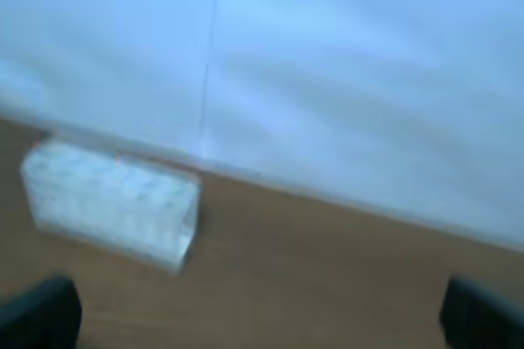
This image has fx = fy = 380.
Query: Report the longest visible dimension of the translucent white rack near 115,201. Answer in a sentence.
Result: I make the translucent white rack near 115,201 about 192 millimeters.
